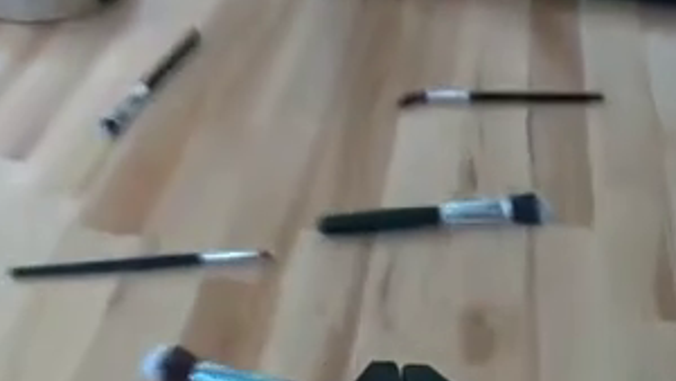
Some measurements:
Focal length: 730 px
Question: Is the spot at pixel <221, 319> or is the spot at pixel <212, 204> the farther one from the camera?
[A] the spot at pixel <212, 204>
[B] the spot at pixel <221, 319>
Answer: A

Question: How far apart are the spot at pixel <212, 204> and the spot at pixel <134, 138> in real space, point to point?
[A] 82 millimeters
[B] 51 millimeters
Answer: A

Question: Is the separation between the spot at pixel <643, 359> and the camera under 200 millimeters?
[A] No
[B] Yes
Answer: A

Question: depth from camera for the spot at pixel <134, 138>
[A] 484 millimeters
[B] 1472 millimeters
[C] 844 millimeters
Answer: A

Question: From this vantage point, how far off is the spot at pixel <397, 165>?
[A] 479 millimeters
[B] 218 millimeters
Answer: A

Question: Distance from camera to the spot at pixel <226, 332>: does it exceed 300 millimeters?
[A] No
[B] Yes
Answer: B

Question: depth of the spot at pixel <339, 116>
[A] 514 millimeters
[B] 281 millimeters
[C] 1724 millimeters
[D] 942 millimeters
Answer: A

